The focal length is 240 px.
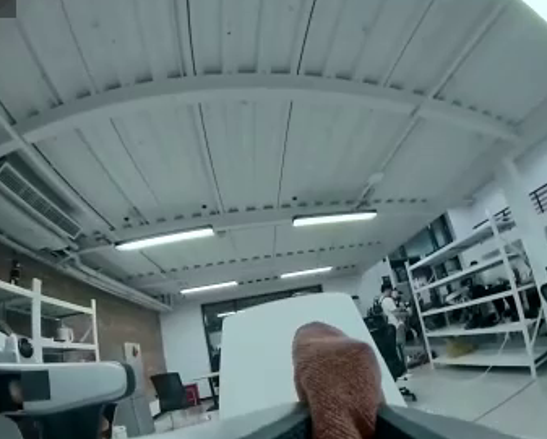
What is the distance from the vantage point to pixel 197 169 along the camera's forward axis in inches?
105.81

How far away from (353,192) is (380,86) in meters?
1.710

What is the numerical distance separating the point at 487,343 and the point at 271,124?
4.195 meters

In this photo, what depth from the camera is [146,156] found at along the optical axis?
2398 mm

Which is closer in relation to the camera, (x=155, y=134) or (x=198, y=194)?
(x=155, y=134)

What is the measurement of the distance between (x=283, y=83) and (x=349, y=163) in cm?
137.7

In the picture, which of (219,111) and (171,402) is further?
(171,402)

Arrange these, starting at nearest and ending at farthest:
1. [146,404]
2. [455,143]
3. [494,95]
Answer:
[494,95]
[455,143]
[146,404]

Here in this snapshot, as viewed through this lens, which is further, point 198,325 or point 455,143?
point 198,325

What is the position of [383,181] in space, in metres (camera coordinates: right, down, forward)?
(1.457, -0.572, 3.165)

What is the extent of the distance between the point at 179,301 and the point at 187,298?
0.187 m

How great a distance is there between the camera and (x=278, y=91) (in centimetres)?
177.2

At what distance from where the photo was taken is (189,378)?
438.7 centimetres

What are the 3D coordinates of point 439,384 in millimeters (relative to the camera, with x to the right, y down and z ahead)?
(2043, 2055, 2158)

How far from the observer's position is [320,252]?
15.972ft

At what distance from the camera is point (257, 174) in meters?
2.888

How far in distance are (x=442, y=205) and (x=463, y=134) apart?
1.404 m

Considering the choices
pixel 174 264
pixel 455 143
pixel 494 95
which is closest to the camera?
pixel 494 95

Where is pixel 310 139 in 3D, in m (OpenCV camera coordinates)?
(0.344, -0.807, 2.476)

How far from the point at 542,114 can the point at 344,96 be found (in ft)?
7.607

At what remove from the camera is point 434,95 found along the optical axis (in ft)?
5.926

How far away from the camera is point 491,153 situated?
2428 millimetres

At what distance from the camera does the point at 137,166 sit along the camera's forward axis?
2.481 m
